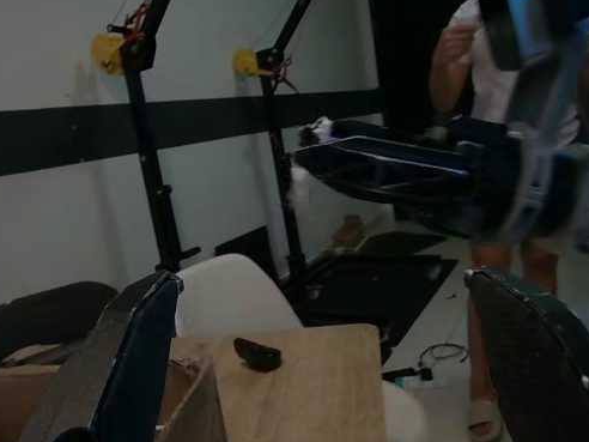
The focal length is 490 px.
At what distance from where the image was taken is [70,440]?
0.206 feet

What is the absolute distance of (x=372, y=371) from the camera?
0.62 metres

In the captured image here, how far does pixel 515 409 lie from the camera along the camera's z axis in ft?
0.29

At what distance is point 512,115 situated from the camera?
24.0 centimetres

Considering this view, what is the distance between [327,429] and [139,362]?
0.48 meters

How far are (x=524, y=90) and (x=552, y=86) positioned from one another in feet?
0.04

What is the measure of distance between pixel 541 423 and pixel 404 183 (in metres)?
0.15

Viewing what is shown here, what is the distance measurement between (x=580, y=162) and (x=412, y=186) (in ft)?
0.29

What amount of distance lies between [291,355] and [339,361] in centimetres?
7.3

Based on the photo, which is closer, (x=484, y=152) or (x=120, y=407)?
(x=120, y=407)

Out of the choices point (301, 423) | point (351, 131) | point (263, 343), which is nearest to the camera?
point (351, 131)

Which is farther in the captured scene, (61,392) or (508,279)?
(508,279)

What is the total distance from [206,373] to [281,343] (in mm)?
422

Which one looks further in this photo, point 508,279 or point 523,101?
point 523,101

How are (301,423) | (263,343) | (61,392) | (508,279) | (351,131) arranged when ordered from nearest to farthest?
(61,392) < (508,279) < (351,131) < (301,423) < (263,343)

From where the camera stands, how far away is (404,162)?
8.54 inches

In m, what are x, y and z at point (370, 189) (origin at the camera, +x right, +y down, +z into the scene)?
(0.035, -0.014, 0.225)

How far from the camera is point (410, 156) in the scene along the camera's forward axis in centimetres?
21.9

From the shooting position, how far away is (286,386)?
0.61 metres

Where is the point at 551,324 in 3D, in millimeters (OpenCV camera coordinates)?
(42, 17, 81)

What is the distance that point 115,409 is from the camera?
0.226 ft

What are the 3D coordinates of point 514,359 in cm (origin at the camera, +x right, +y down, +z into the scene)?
(4.1, 2.6, 9.1)

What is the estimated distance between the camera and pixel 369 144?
0.716 feet
